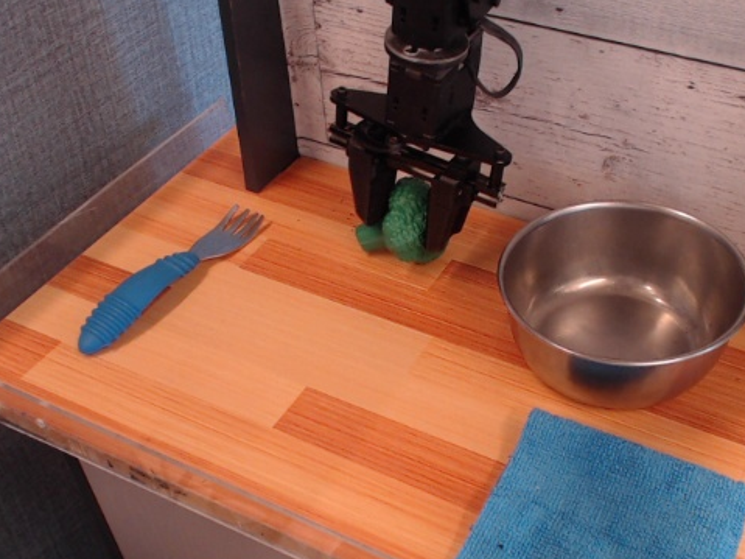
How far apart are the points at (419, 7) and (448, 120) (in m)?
0.065
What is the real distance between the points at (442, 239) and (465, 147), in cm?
5.4
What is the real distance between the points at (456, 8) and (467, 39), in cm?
3.2
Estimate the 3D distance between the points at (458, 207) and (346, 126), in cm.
7.7
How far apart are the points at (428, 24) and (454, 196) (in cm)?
8.7
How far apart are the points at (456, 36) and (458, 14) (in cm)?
1.1
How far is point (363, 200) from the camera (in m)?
0.512
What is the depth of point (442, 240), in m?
0.501
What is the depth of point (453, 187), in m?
0.473
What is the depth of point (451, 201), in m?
0.480
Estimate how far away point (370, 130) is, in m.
0.490
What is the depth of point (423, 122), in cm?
46.1
